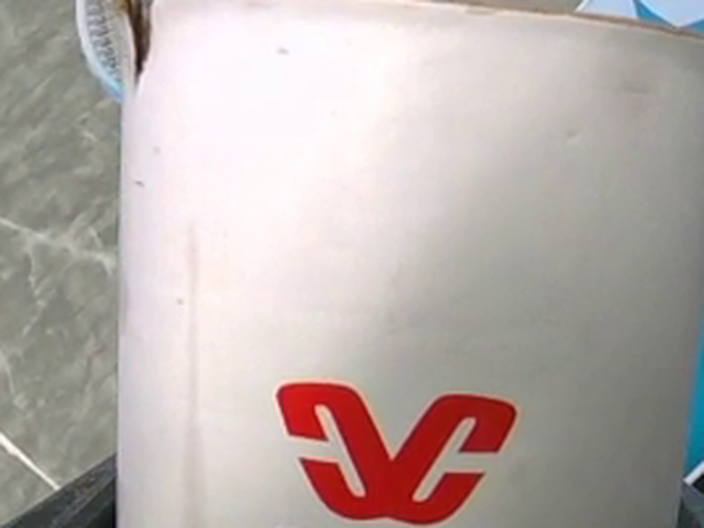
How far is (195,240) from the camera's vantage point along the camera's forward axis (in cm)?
9.1

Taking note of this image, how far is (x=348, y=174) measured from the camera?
0.274 feet

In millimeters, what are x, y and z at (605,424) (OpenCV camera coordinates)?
(23, 14, 90)

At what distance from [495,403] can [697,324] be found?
2.6 centimetres

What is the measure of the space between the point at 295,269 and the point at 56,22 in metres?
0.576

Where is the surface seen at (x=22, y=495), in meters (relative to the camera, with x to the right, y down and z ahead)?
(-0.137, 0.097, 0.435)

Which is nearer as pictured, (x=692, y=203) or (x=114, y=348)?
(x=692, y=203)

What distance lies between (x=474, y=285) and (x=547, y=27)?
21 millimetres

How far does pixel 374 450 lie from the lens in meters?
0.087

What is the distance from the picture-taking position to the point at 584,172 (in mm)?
84

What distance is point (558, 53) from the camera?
0.082 metres

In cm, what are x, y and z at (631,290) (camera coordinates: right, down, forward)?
(2.5, 0.2, 8.9)

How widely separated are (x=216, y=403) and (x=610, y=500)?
37mm

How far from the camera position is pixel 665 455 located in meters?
0.098

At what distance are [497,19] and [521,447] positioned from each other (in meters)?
0.036

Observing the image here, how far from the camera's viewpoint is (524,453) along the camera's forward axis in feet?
0.288

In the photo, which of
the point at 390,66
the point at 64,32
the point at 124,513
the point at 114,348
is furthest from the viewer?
the point at 64,32

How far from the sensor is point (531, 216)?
83 mm

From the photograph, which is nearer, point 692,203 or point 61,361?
point 692,203

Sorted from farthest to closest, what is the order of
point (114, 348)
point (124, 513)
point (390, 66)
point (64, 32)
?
point (64, 32) → point (114, 348) → point (124, 513) → point (390, 66)

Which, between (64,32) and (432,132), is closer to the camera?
(432,132)

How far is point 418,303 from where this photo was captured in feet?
0.276

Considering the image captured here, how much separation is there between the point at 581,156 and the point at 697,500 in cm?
5.6
